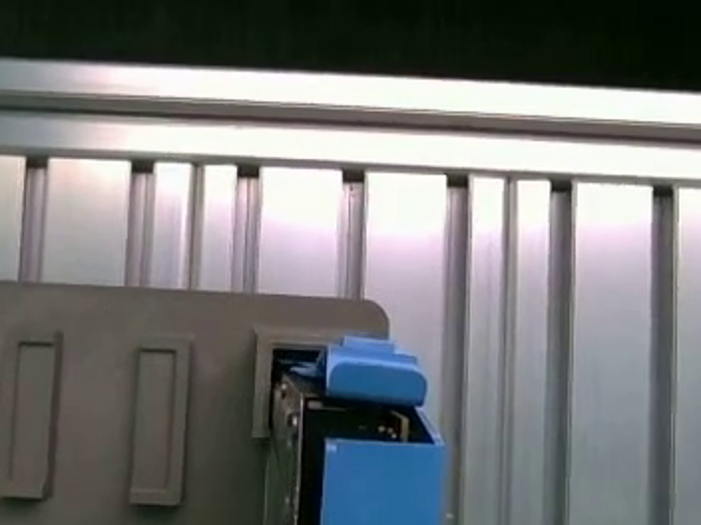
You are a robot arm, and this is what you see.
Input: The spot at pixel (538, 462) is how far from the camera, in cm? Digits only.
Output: 29.8
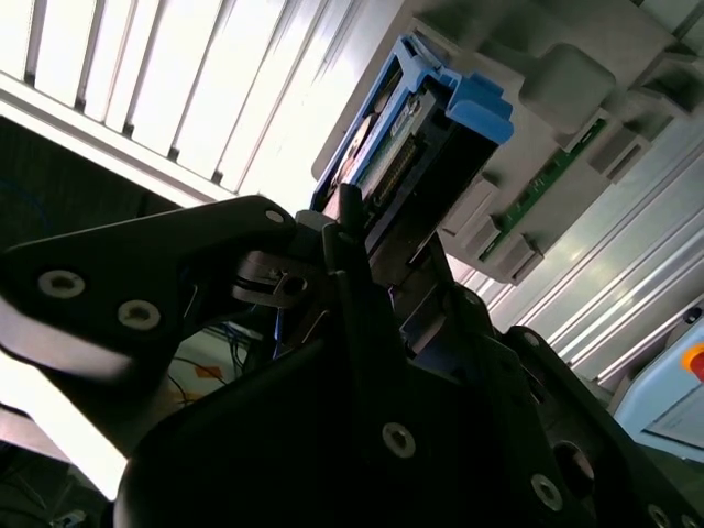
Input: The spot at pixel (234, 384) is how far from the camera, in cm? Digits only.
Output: 7.1
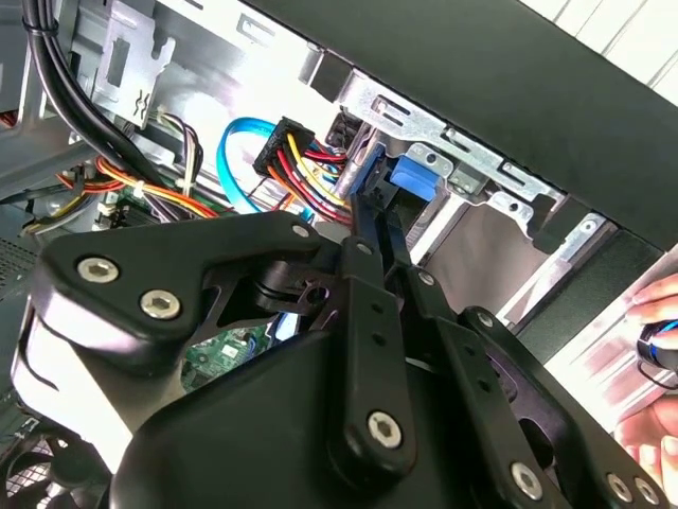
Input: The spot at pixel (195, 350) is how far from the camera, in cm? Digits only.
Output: 39.9
